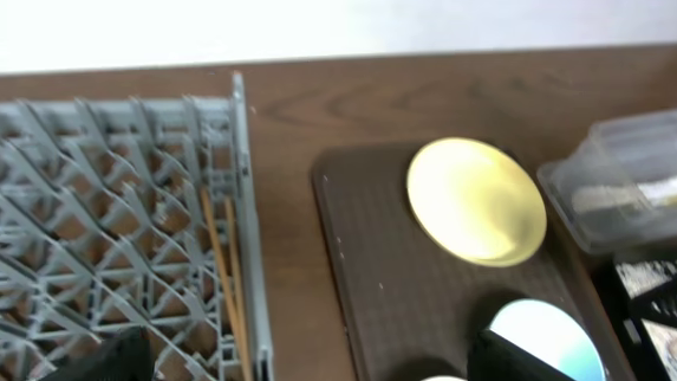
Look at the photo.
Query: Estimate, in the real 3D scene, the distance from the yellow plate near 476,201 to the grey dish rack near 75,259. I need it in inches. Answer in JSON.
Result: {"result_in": 18.6}
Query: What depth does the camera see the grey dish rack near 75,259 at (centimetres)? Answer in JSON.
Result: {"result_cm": 38.0}
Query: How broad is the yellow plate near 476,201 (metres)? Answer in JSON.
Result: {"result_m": 0.187}
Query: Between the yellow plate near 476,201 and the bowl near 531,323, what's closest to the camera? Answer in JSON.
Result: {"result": "bowl"}
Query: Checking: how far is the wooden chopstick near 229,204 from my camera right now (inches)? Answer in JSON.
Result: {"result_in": 17.5}
